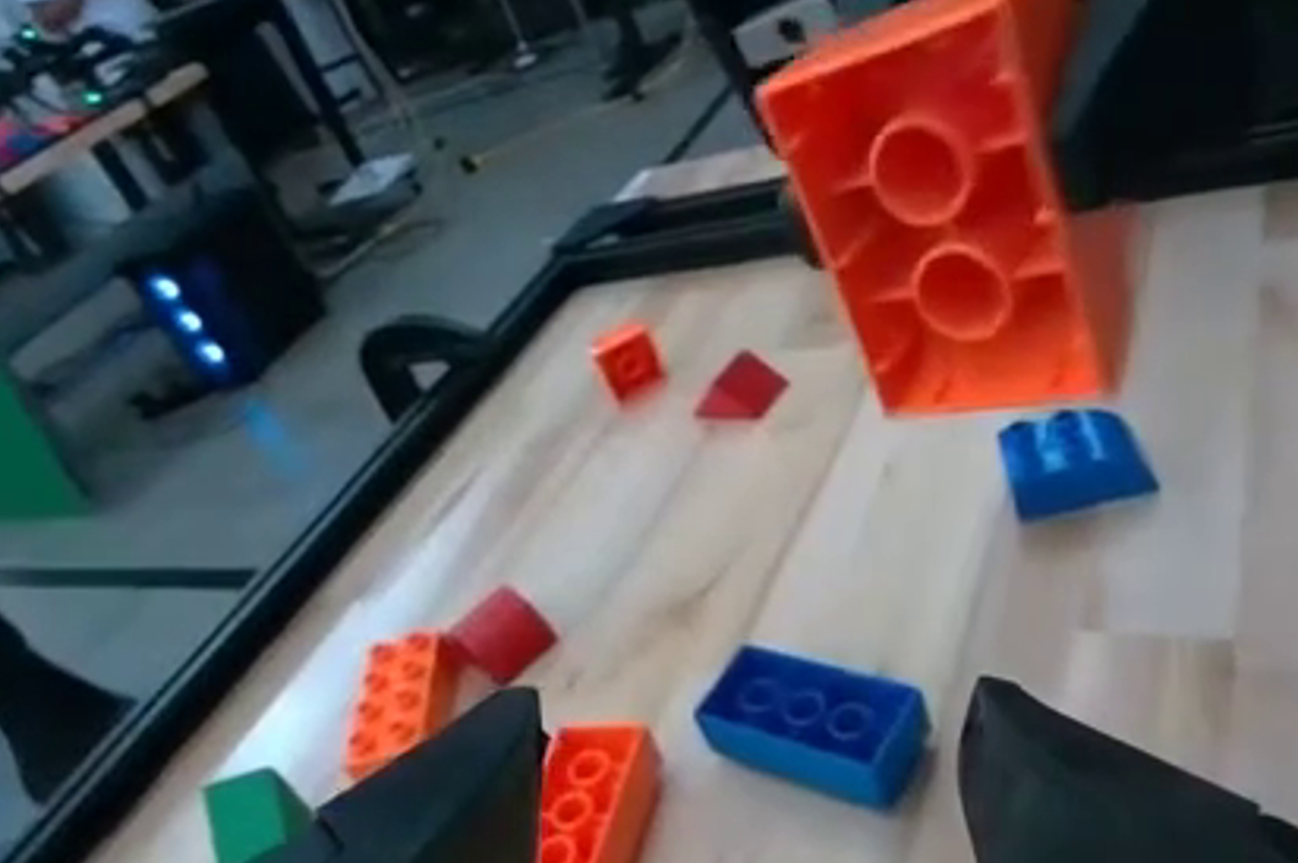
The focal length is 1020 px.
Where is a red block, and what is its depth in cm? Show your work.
Position in the image: (505, 634)
Endpoints: (474, 665), (530, 609)
Size in the image = sqrt((530 - 474)**2 + (665 - 609)**2) = 79 px
True size ~ 3.1 cm
Distance = focal length * true size / size in the image = 1020 * 3.1 / 79 = 40.0 cm
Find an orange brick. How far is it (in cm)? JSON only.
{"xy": [597, 801], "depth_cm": 31.4}
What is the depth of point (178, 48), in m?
3.752
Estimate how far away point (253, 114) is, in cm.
471.7
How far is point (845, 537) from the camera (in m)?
0.397
